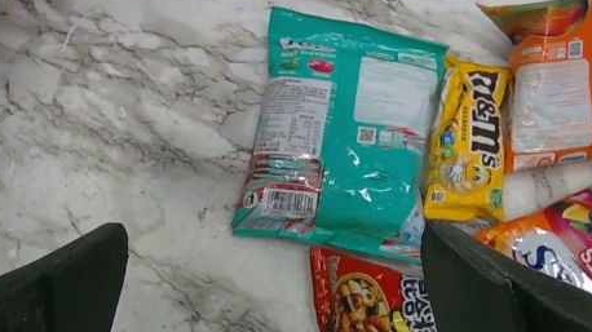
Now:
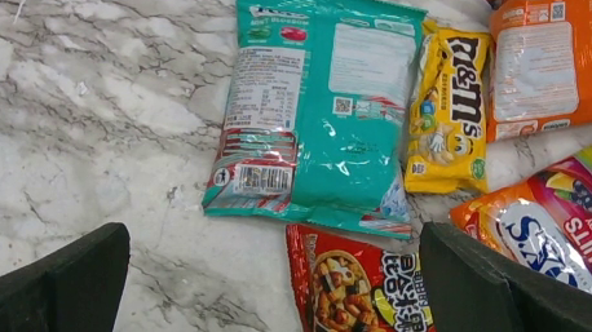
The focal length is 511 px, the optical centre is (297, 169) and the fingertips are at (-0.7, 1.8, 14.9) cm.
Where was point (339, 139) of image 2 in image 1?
[362, 167]
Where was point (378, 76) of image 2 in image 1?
[400, 108]
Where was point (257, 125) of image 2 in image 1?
[285, 152]
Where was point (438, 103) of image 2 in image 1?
[458, 135]
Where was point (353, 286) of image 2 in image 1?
[373, 307]
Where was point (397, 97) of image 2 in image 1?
[418, 128]
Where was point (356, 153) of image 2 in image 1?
[378, 180]
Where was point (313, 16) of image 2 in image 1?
[340, 49]
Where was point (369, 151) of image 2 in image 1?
[390, 179]
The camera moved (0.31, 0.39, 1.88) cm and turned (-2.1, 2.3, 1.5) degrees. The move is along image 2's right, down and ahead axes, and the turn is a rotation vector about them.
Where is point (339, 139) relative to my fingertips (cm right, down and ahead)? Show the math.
In image 1: (362, 167)
Lens distortion: small
With the camera's turn undone = (362, 167) rotated by (2.1, -2.3, -1.5) degrees = (341, 147)
Parallax in y = 147 - 139 = 8 px, too small to triangulate
Estimated depth ~ 32.0 cm
Right of the camera = (x - centre x) * depth / focal length = (339 - 297) * 32.0 / 511 = 2.6 cm
Down from the camera = (y - centre y) * depth / focal length = (139 - 169) * 32.0 / 511 = -1.9 cm
From the fingertips = (right, down, depth) - fingertips = (2.6, -1.9, 32.0) - (-0.7, 1.8, 14.9) = (3.3, -3.7, 17.1) cm
Between the fingers? no
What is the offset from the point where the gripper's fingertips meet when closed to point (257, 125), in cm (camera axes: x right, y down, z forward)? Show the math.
In image 1: (285, 152)
Lens distortion: small
With the camera's turn undone = (285, 152) rotated by (2.1, -2.3, -1.5) degrees = (264, 134)
Parallax in y = 134 - 125 = 9 px, too small to triangulate
Estimated depth ~ 32.3 cm
Right of the camera = (x - centre x) * depth / focal length = (257 - 297) * 32.3 / 511 = -2.5 cm
Down from the camera = (y - centre y) * depth / focal length = (125 - 169) * 32.3 / 511 = -2.8 cm
From the fingertips = (right, down, depth) - fingertips = (-2.5, -2.8, 32.3) - (-0.7, 1.8, 14.9) = (-1.8, -4.6, 17.4) cm
Between the fingers? no
